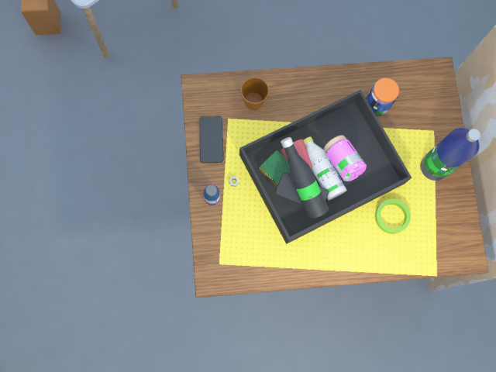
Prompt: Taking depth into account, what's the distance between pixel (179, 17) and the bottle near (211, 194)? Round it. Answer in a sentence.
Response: The vector from pixel (179, 17) to the bottle near (211, 194) has a length of 1.3 m.

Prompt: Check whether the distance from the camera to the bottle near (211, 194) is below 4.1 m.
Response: Yes.

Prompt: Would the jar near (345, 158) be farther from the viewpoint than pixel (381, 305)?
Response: No.

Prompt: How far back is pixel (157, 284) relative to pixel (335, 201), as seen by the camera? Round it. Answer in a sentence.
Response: Depth-wise, pixel (157, 284) exceeds pixel (335, 201) by 0.7 m.

